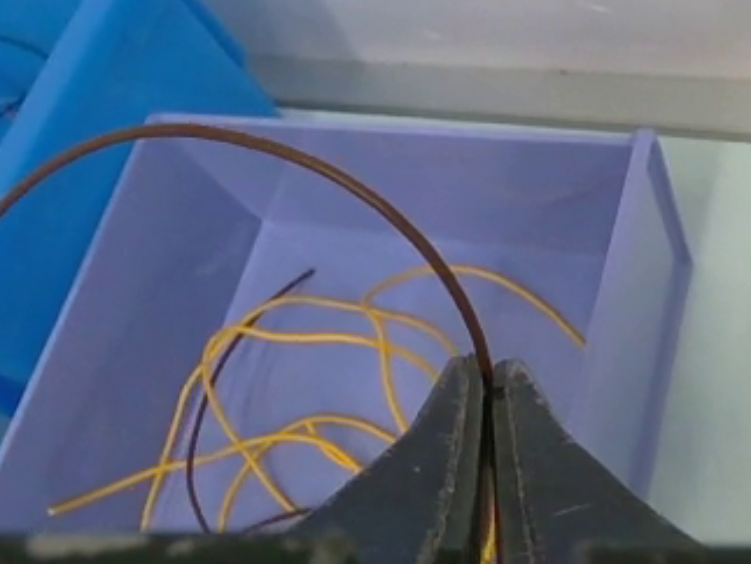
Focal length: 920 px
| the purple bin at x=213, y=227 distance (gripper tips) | 202mm |
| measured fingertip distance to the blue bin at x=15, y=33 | 319mm |
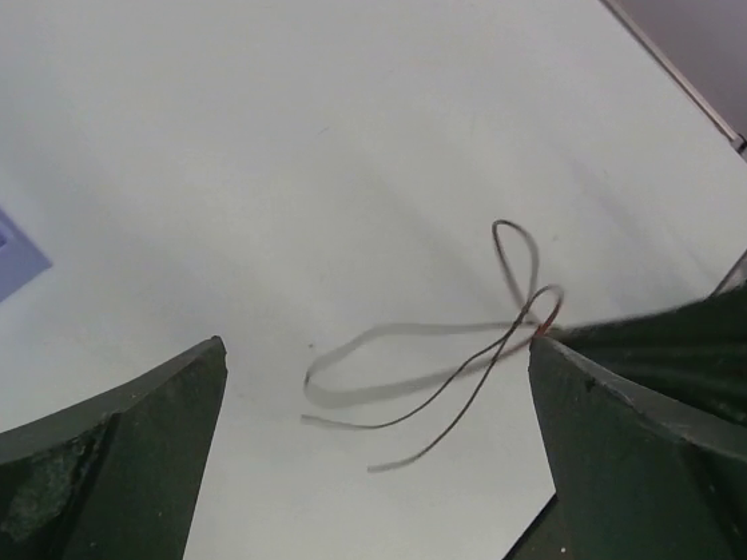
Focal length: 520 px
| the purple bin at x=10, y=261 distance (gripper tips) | 336mm |
